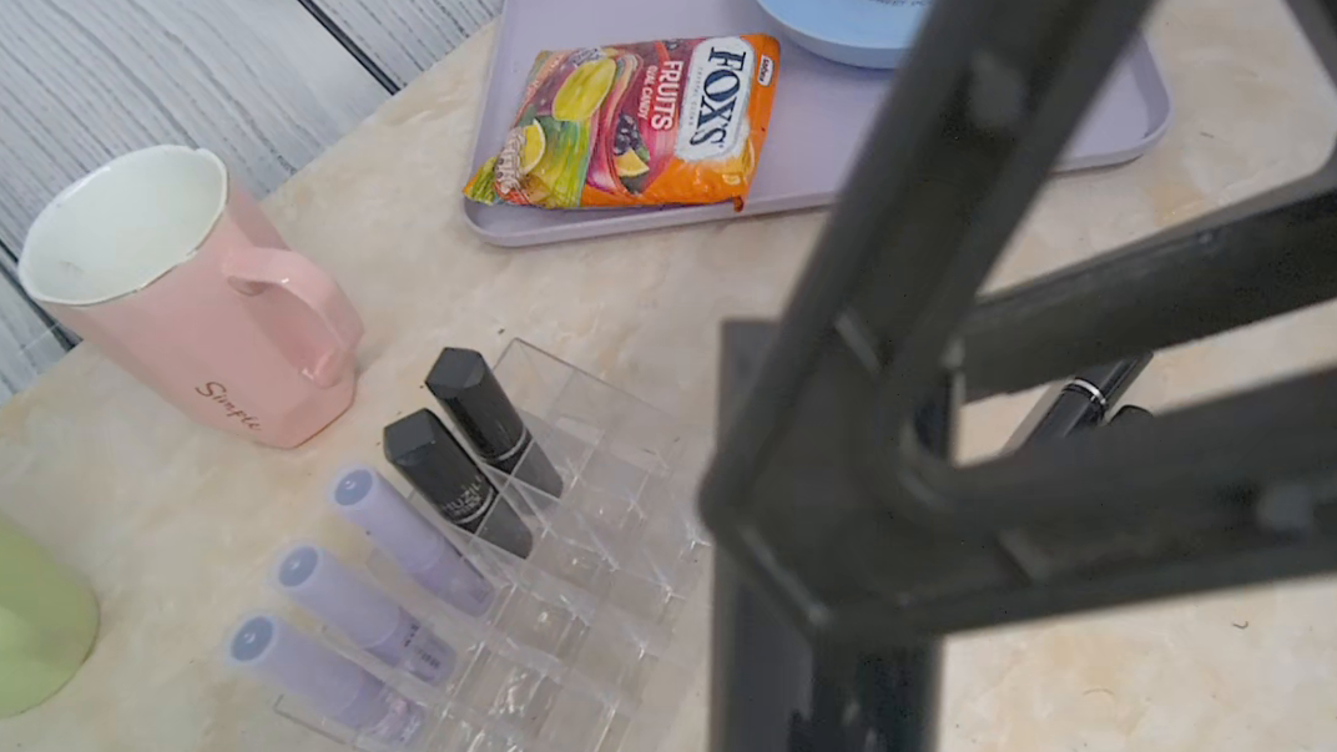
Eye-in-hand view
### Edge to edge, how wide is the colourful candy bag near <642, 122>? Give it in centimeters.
Roughly 13.1 centimetres.

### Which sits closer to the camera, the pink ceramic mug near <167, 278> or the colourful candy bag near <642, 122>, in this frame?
The pink ceramic mug.

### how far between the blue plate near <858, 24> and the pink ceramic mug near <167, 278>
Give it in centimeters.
Roughly 35.1 centimetres.

